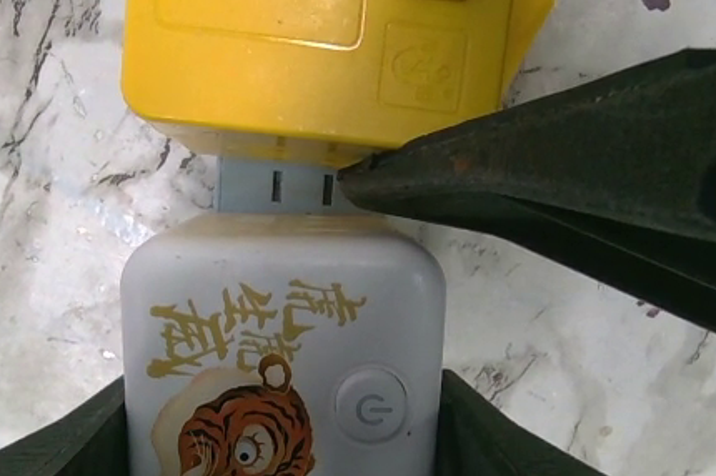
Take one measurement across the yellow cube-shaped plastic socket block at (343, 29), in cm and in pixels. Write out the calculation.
True size ≈ 5.9 cm
Endpoints: (125, 29), (507, 29)
Apparent size = 507 - 125 = 382 px
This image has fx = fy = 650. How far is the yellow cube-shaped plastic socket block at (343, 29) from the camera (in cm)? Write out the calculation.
Depth = focal length * true size / apparent size = 650 * 5.9 / 382 = 10.0 cm
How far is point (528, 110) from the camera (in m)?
0.078
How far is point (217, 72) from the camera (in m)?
0.100
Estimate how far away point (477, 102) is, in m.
0.102
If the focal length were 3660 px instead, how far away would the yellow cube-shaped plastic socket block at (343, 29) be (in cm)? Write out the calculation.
Depth = focal length * true size / apparent size = 3660 * 5.9 / 382 = 56.5 cm
